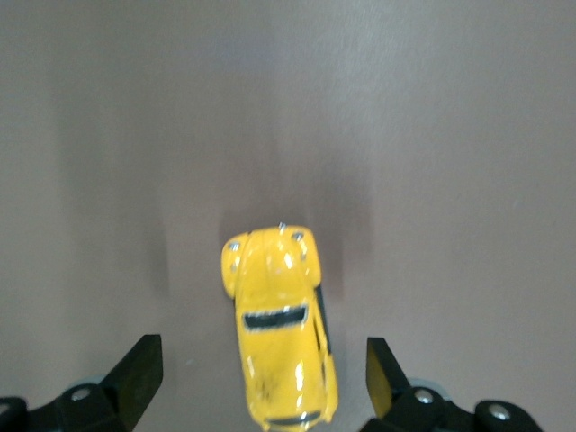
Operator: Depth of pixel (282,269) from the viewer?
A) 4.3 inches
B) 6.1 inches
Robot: B
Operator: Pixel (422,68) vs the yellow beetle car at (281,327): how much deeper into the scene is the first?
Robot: 1.1 inches
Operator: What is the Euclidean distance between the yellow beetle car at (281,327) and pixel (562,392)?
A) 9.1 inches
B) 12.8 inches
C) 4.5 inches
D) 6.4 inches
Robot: D
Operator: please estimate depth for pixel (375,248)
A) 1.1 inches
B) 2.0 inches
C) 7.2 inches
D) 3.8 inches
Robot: C
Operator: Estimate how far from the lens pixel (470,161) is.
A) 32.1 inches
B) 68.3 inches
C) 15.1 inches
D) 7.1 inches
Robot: D
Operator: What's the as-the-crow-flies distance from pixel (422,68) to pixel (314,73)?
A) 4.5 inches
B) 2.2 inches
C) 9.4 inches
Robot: B
